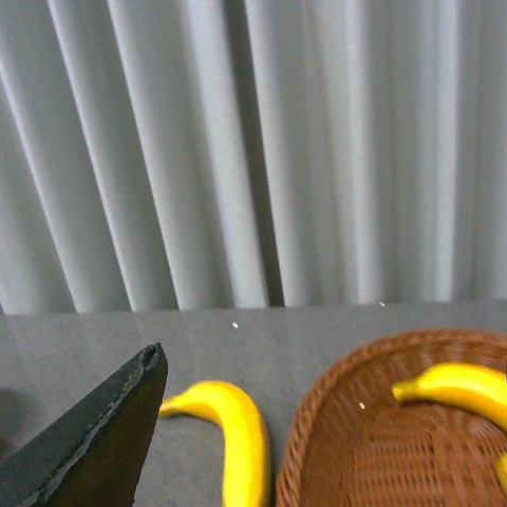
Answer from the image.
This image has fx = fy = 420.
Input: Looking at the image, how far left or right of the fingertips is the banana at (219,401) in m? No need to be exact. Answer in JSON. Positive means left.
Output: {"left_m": 0.08}
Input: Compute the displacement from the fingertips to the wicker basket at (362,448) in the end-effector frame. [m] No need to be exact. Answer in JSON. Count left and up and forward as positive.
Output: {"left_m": -0.05, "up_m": -0.25, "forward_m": 0.15}
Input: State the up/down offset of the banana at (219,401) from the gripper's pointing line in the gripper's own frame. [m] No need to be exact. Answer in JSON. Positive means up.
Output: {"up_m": -0.25}
